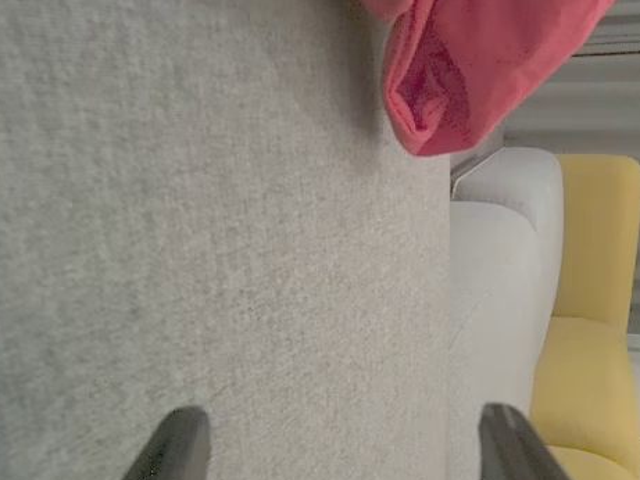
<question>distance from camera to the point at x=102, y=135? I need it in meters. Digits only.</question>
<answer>0.113</answer>
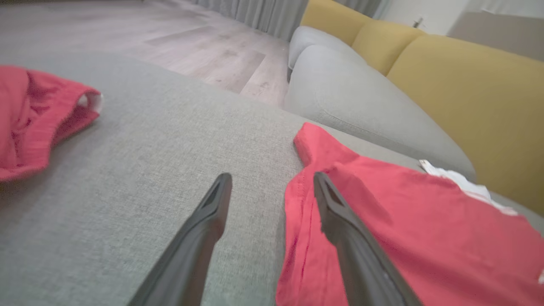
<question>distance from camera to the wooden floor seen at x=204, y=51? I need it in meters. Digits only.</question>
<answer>1.535</answer>
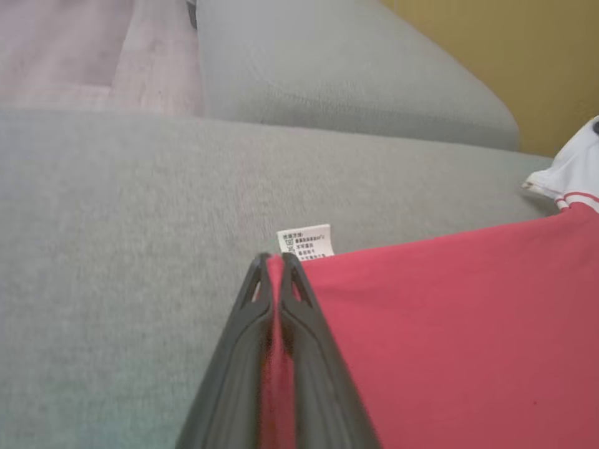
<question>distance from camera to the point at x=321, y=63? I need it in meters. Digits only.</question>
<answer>0.533</answer>
